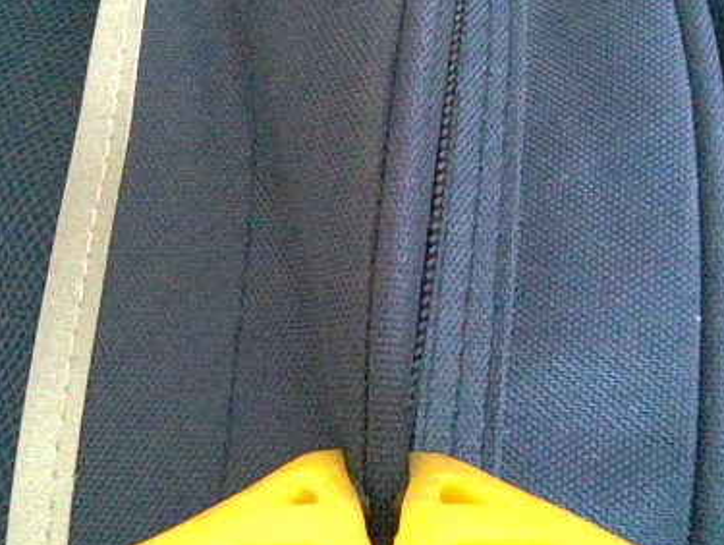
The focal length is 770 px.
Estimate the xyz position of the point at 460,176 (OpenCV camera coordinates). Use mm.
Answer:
(12, -12, 94)

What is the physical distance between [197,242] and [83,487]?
3.9 centimetres

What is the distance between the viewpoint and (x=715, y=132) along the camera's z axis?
4.61 inches

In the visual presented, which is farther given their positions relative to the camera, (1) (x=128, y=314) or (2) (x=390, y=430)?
(1) (x=128, y=314)

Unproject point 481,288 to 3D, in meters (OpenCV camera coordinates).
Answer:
(0.015, 0.002, 0.093)

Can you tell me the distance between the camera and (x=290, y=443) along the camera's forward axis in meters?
0.104

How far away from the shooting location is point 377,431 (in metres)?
0.087

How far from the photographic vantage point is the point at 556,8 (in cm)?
12.0

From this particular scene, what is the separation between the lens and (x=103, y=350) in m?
0.115

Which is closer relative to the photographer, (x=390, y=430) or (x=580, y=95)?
(x=390, y=430)

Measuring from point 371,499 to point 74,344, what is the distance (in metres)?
0.057

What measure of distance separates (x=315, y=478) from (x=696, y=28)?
0.094 m

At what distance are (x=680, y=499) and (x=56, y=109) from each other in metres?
0.115

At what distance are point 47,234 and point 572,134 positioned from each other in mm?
84

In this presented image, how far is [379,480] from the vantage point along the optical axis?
85mm

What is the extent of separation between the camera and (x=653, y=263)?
11.0cm

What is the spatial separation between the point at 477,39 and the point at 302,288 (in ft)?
0.134

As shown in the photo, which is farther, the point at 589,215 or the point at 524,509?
the point at 589,215

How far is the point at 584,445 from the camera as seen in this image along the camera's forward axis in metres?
0.104

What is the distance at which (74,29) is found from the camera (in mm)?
132

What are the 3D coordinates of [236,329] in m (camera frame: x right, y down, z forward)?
(-0.018, 0.008, 0.110)
